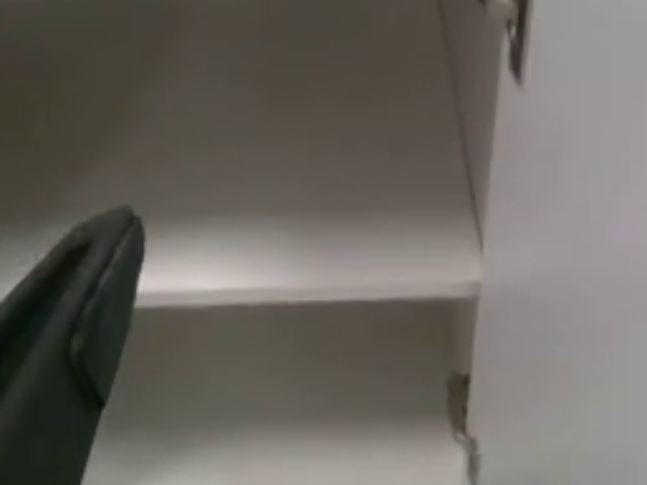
Depth estimate for the point at (360, 433), please.
1: 807 millimetres
2: 1750 millimetres
-> 1
how far apart the point at (1, 352) and the point at (612, 476)
1: 356 millimetres
2: 192 millimetres
3: 659 millimetres
-> 1
i need the depth for the point at (516, 125)
1: 468 millimetres
2: 955 millimetres
-> 1
Camera-to-point at (612, 476) range?
1: 56 millimetres
2: 106 millimetres
3: 203 millimetres
4: 389 millimetres
-> 4
Tell me the distance between the point at (516, 125) and the point at (6, 142).
1: 2137 millimetres
2: 1309 millimetres
3: 491 millimetres
4: 801 millimetres
-> 3
I want to know how far the point at (6, 142) is from the camera.
1: 2313 millimetres
2: 4025 millimetres
3: 764 millimetres
4: 1330 millimetres
-> 3
Assess if the point at (34, 23) is at a larger distance from the camera than the point at (539, 152).
1: Yes
2: No
-> 1
